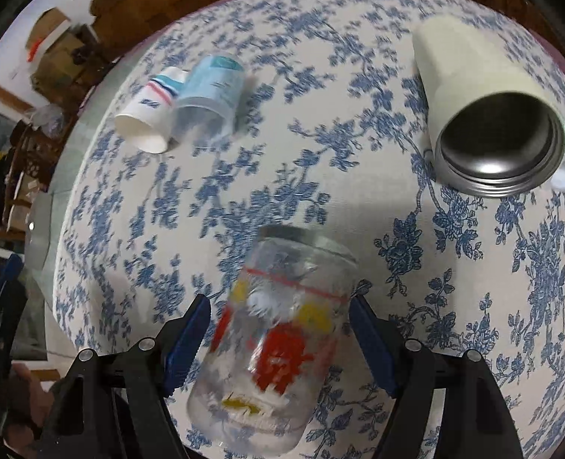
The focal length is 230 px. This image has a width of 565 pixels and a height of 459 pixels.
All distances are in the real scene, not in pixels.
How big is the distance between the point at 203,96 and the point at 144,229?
0.134 metres

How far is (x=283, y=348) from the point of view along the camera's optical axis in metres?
0.078

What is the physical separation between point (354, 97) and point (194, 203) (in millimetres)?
160

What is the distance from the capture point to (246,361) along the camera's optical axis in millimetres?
76

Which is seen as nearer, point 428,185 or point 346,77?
point 428,185

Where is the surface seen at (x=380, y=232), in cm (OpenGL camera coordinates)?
(6.0, -0.2, -13.1)

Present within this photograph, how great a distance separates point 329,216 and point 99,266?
26.4cm

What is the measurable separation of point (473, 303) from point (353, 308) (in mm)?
84

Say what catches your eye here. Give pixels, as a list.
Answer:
- printed glass cup [273,339]

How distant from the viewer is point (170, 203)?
0.623 ft

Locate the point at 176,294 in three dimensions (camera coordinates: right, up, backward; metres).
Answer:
(-0.085, -0.051, -0.164)

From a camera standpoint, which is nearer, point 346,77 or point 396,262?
point 396,262

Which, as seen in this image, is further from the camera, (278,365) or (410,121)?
(410,121)

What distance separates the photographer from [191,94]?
0.143m

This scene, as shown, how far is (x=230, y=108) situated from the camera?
6.29 inches

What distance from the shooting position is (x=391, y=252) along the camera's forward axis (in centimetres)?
12.6

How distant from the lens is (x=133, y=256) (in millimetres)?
191

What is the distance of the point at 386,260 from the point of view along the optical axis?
0.413 ft
